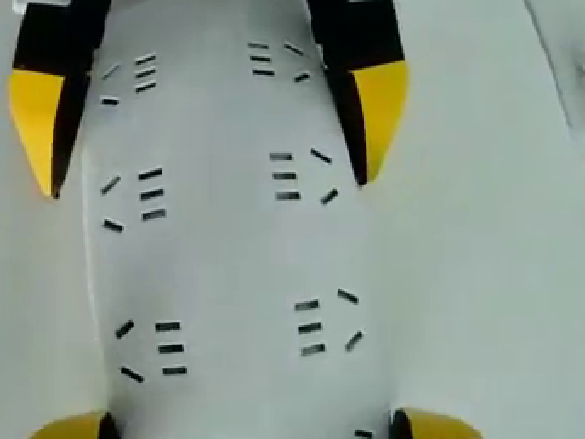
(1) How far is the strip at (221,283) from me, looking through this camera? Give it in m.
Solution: Maybe 0.101 m.
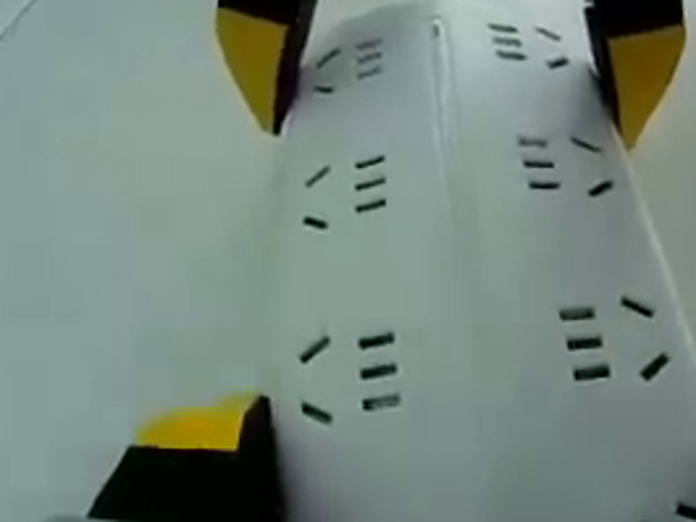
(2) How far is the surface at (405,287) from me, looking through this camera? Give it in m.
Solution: Maybe 0.115 m.
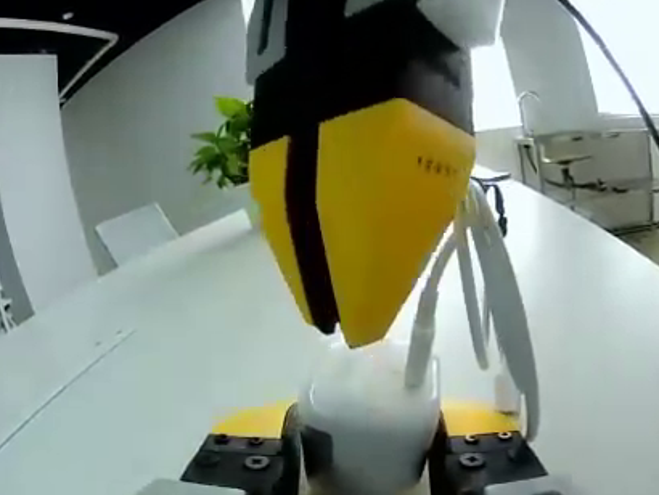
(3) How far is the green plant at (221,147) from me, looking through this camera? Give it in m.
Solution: Maybe 0.798 m.
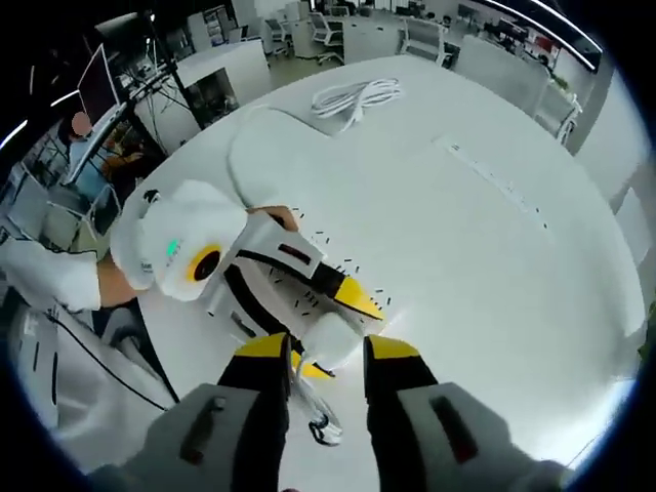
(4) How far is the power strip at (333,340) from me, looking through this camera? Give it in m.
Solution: Maybe 0.140 m.
